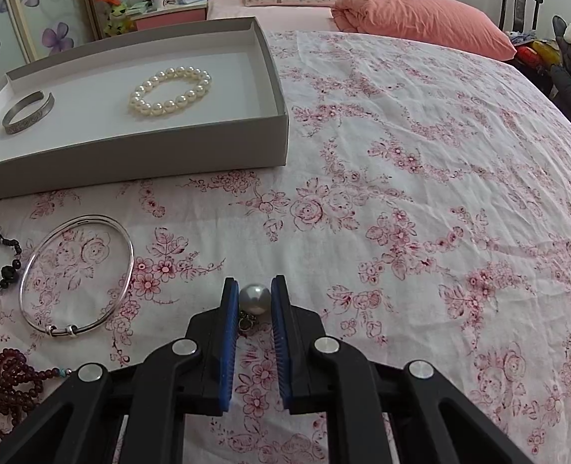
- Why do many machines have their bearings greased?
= Grease reduces friction and wear between the moving parts.
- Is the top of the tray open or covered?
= Open
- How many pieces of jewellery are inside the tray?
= Two
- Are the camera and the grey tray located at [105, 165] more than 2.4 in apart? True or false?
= true
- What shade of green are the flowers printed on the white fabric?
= They're red, not green.
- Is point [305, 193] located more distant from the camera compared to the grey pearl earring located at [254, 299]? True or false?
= true
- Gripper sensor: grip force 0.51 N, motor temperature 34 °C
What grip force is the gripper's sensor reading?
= 0.51 N
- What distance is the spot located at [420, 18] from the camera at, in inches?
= 32.2
